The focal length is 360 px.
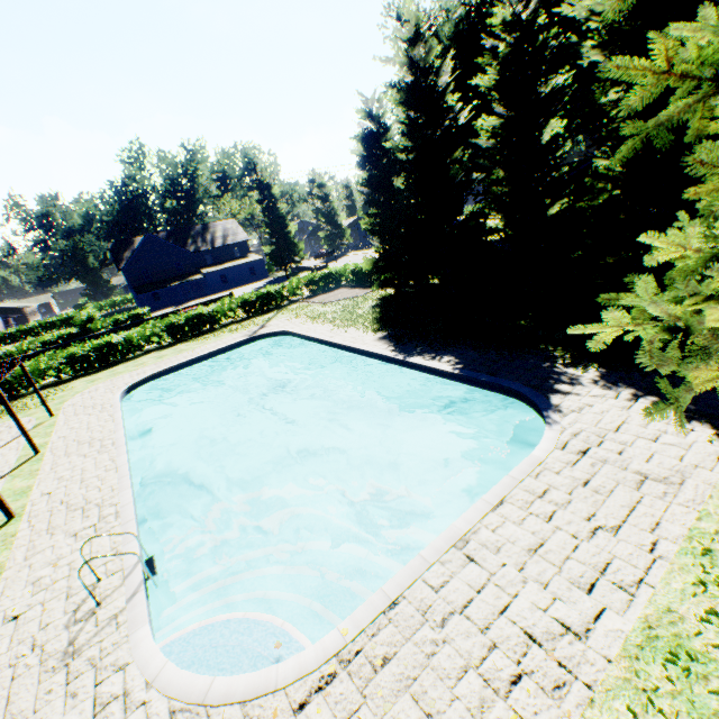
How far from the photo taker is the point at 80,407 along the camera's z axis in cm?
1808

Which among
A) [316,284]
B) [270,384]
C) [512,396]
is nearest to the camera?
[512,396]

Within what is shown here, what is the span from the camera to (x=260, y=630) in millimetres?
5578

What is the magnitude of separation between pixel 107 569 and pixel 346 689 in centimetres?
578

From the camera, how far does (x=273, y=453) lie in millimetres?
14641

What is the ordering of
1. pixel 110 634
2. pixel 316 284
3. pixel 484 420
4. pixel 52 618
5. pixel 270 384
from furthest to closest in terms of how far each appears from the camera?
pixel 316 284, pixel 270 384, pixel 484 420, pixel 52 618, pixel 110 634

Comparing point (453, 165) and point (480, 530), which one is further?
point (453, 165)

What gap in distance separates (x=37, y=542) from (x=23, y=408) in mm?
16254

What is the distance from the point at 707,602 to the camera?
14.8ft

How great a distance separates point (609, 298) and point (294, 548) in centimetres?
824

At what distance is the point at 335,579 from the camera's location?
6.91 meters

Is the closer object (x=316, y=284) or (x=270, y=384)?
(x=270, y=384)

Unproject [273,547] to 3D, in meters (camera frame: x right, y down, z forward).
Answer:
(-2.05, 4.49, 8.59)

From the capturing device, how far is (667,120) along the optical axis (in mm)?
4730

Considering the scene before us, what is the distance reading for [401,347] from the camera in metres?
15.5

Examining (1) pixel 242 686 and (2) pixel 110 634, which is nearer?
(1) pixel 242 686

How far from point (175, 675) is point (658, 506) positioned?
7846 mm

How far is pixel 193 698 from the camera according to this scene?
189 inches

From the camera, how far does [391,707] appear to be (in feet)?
13.9

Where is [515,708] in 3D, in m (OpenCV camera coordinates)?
(1.74, 3.90, 4.02)

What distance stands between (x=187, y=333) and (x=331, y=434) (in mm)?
19490

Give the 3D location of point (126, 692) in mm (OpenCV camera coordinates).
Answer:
(-3306, 4723, 5098)

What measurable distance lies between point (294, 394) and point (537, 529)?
15795 mm
